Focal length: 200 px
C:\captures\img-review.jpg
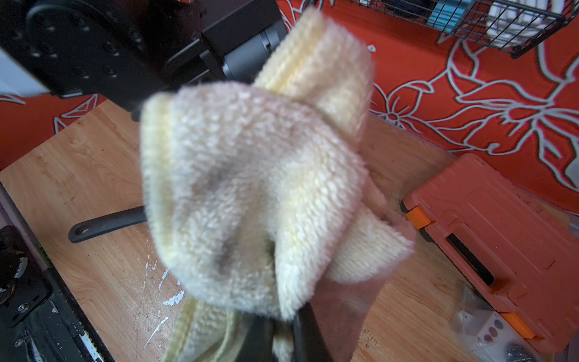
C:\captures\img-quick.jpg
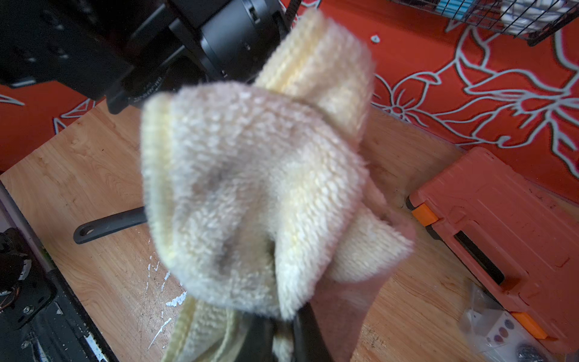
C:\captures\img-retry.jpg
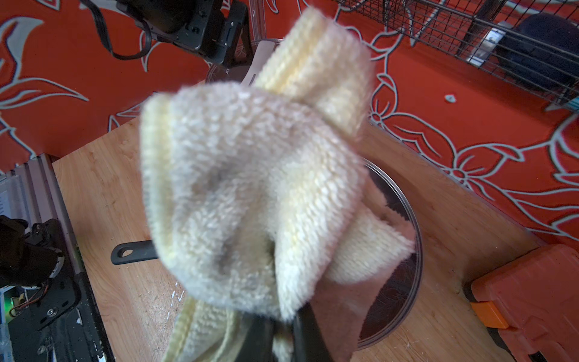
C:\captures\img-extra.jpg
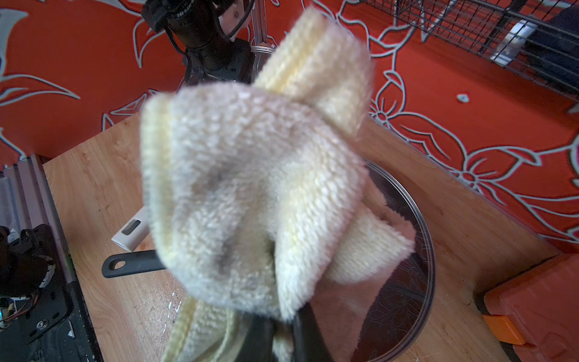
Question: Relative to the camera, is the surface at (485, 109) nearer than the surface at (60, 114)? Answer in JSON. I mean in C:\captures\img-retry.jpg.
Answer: {"estimate": true}

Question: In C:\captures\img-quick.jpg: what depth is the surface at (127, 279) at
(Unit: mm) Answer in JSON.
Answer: {"estimate_mm": 387}

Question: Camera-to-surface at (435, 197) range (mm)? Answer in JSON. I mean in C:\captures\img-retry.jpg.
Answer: {"estimate_mm": 454}

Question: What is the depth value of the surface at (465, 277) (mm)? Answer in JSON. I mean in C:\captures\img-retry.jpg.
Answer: {"estimate_mm": 377}

